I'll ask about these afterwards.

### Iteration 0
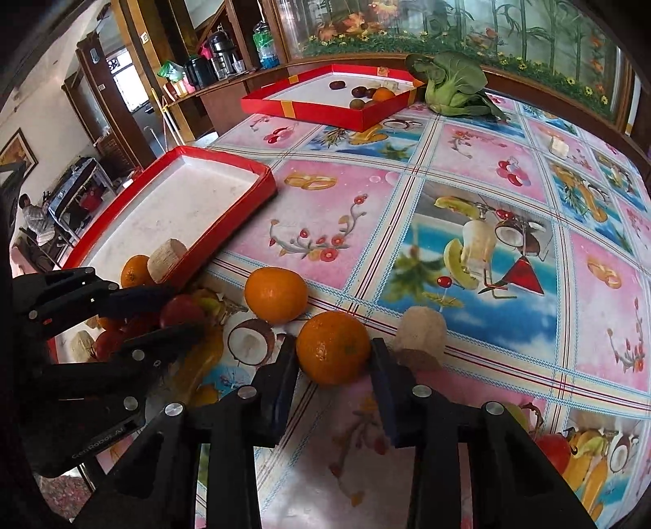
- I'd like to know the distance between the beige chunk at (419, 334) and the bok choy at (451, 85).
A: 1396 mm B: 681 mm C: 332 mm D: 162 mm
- C

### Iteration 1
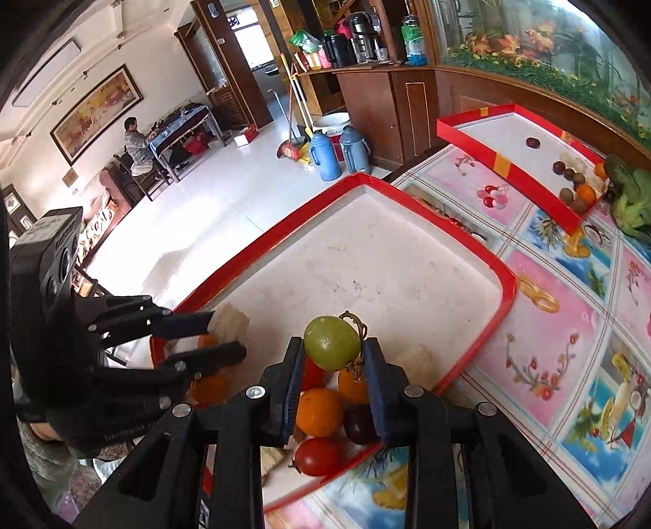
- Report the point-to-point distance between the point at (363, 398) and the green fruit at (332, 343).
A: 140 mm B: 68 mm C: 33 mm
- B
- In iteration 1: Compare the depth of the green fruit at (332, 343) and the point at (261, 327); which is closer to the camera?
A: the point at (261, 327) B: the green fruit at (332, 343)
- B
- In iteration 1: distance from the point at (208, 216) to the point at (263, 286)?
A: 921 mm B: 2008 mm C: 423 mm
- B
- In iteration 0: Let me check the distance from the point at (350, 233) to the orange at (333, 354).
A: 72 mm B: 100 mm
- B
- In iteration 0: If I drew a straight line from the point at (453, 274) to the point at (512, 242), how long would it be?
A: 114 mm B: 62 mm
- B
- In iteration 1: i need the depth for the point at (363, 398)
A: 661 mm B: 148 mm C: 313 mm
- B
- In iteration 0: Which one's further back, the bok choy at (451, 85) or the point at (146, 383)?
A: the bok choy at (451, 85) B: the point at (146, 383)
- A
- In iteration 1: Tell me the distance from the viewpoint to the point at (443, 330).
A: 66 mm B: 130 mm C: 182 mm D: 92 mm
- C
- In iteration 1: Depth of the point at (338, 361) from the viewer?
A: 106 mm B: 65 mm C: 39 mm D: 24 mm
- A
